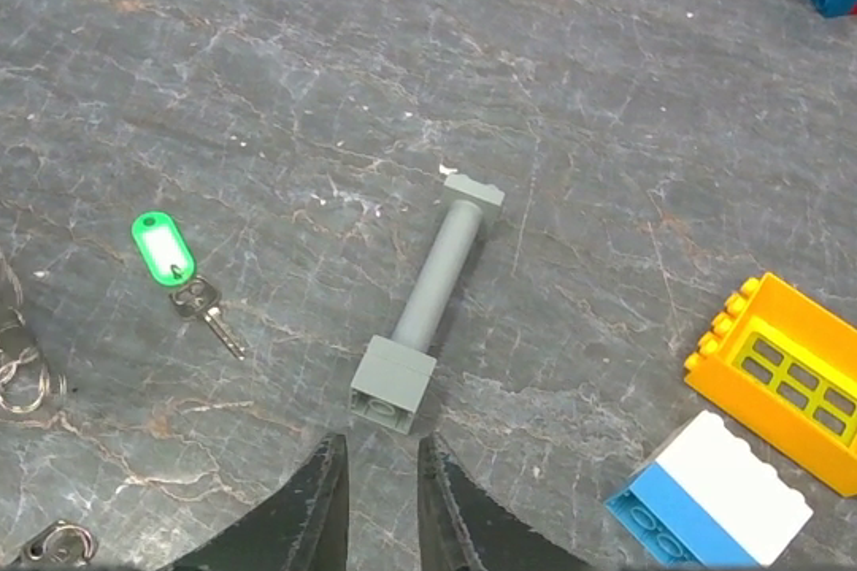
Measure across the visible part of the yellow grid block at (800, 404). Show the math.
True size ~ 7.2 cm
Edge pixels: (773, 445), (852, 329)
Size in pixels = sqrt((852 - 773)**2 + (445 - 329)**2) = 140 px
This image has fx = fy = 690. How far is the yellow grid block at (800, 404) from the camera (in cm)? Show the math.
Depth = focal length * true size / size in pixels = 690 * 7.2 / 140 = 35.5 cm
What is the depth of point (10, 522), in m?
0.299
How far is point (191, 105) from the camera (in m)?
0.402
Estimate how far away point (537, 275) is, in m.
0.376
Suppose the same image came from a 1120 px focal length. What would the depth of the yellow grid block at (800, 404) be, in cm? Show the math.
Depth = focal length * true size / size in pixels = 1120 * 7.2 / 140 = 57.6 cm
